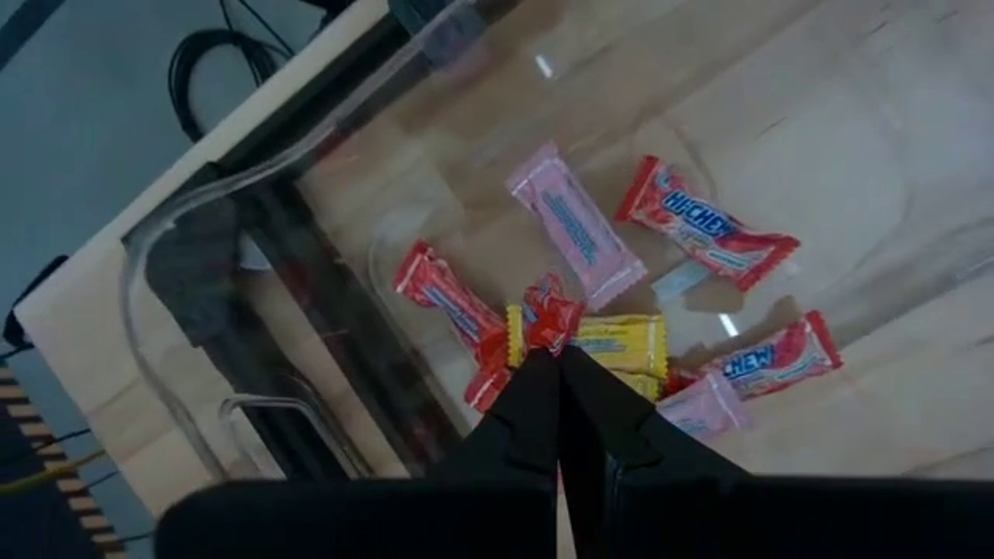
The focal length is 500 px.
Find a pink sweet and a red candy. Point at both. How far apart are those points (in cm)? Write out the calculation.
Pink sweet: at (544, 185), depth ≈ 19.7 cm
Red candy: at (740, 253), depth ≈ 18.3 cm
Gap across the image ≈ 7.6 cm
Depth gap = 19.7 - 18.3 = 1.4 cm
Straight-line distance = √(gap across the image² + depth gap²) = √(7.6² + 1.4²) = 7.7 cm
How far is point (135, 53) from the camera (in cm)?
117.8
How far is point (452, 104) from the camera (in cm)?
20.6
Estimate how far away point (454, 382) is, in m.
0.225
